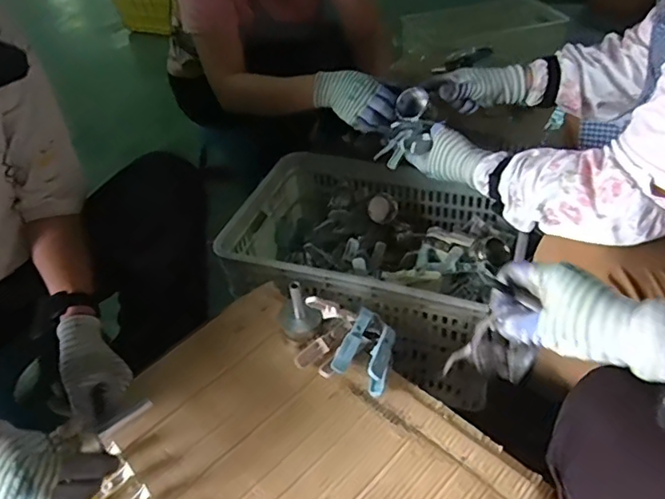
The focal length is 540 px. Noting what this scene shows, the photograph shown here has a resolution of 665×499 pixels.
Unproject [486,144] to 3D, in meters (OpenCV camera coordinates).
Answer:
(0.355, -0.242, 1.242)

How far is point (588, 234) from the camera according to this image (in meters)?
0.636

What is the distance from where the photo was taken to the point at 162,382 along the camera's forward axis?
2.393ft

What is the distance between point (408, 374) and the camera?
1.021 meters

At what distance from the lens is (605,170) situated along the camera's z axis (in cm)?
60.3

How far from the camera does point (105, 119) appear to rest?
2244mm

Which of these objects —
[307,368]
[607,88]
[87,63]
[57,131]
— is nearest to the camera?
[307,368]

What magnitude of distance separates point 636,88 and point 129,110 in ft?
6.401

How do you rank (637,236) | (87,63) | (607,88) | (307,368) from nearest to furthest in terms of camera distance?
1. (637,236)
2. (307,368)
3. (607,88)
4. (87,63)

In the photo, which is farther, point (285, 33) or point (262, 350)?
point (285, 33)

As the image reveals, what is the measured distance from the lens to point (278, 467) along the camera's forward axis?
64.4 centimetres

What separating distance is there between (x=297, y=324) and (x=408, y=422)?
0.201 meters

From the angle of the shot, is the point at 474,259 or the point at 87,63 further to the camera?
the point at 87,63

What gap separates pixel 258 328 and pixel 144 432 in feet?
0.669

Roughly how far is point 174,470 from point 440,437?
0.321 m

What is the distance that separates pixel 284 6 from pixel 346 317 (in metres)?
0.812

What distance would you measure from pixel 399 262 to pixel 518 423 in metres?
0.369

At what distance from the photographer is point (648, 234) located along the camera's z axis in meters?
0.603

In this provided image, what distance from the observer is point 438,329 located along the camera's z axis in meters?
0.901

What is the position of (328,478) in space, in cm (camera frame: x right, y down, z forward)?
(-0.5, 26.5, 62.5)

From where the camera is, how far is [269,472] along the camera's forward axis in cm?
64.0

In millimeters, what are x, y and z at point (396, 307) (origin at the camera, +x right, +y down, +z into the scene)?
(105, 96, 890)

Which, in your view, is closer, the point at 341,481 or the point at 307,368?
the point at 341,481
